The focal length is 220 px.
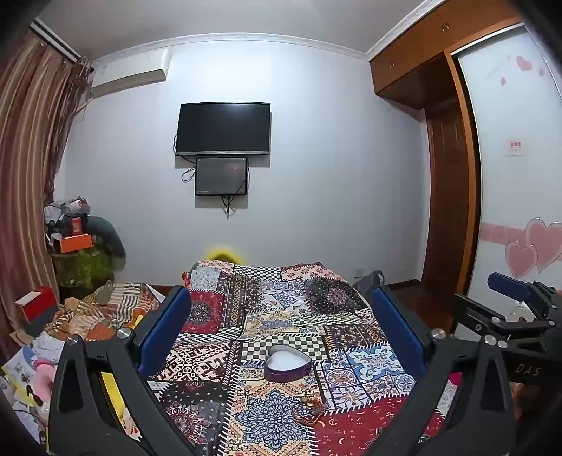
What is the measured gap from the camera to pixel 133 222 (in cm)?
148.7

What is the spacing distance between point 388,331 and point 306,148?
174.8 centimetres

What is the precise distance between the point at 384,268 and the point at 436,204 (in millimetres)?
874

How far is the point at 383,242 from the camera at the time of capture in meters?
1.938

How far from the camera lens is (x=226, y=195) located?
157.2 cm

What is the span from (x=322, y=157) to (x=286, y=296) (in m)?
1.243

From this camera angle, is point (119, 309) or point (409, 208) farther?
point (409, 208)

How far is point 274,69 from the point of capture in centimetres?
154.1

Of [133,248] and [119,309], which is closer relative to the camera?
[119,309]

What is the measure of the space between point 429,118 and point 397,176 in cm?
85.0

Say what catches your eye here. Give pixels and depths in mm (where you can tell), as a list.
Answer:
- patchwork bedspread (281,301): 840 mm
- striped curtain (28,175)
- red box (37,303)

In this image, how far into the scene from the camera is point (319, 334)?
534mm

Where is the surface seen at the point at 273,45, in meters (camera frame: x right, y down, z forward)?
(-0.078, -1.696, 1.495)

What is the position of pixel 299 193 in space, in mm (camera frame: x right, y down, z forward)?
(140, -266, 1723)

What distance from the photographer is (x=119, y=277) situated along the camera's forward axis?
1508 mm

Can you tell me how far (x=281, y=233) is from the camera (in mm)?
1740

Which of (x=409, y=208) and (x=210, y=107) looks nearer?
(x=210, y=107)

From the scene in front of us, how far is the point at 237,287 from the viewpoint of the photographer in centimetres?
86.7
